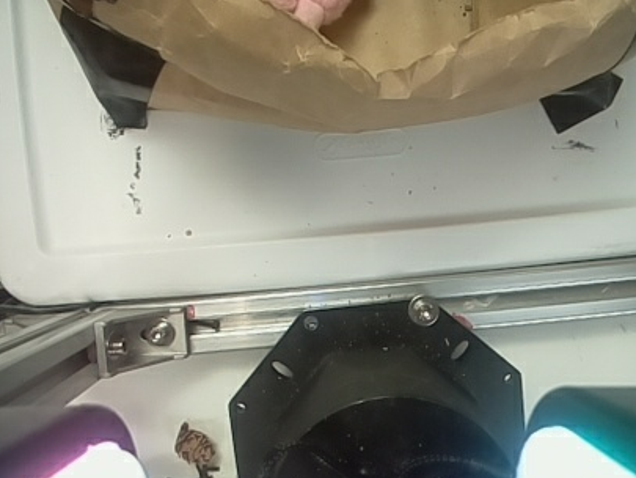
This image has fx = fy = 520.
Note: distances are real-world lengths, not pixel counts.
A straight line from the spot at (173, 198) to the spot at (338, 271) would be 4.1 inches long.
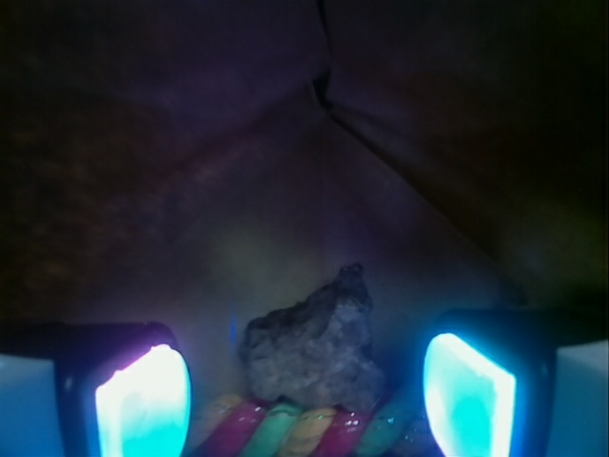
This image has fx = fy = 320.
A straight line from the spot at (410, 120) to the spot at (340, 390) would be 3.2 inches long.
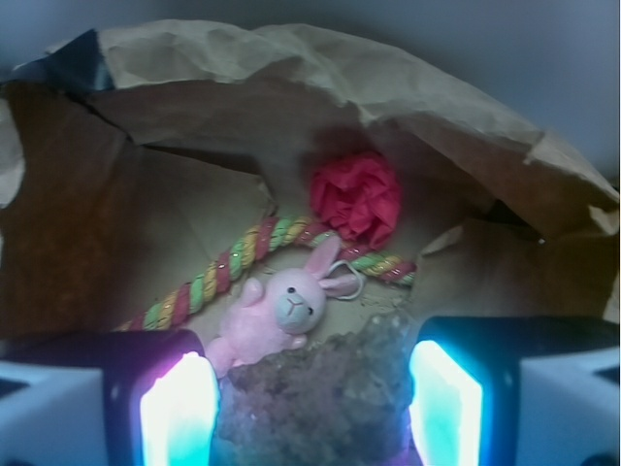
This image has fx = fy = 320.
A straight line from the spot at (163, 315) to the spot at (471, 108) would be 7.2 inches long.
